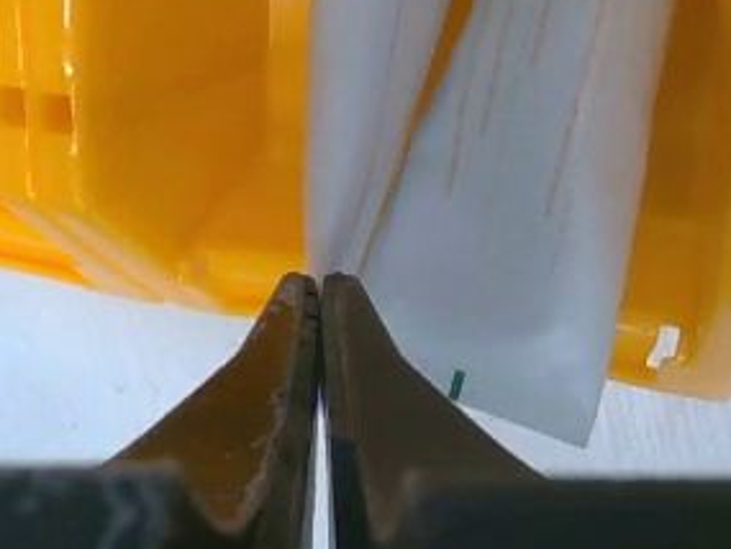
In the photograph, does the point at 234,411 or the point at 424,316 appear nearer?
the point at 234,411

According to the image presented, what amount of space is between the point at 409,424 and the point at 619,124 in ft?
0.303

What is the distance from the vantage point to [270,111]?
22.9 cm

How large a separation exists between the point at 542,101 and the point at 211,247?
73 millimetres

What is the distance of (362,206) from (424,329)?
2.12 inches

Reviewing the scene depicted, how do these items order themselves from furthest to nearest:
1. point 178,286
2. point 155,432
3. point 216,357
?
point 216,357 > point 178,286 > point 155,432

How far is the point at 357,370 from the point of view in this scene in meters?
0.104

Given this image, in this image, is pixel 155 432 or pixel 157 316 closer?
pixel 155 432

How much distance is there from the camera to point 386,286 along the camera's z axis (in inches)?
7.13

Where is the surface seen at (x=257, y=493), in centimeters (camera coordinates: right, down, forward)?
(-0.8, 1.6, 7.3)

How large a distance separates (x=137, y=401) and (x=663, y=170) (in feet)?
0.514

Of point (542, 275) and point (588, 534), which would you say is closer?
point (588, 534)

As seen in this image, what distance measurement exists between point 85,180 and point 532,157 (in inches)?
2.99

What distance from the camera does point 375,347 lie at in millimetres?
112

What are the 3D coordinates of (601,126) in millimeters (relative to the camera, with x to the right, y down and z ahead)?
(39, -25, 166)

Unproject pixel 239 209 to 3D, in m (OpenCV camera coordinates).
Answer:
(-0.026, -0.014, 0.208)

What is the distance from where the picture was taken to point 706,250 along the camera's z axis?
0.159m

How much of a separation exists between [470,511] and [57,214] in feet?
0.488

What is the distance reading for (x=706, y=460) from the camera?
232mm

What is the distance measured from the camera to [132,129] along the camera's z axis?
6.93 inches

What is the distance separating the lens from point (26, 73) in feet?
0.526

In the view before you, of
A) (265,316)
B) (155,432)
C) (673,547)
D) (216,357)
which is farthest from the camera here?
(216,357)

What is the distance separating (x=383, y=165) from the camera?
0.132 metres
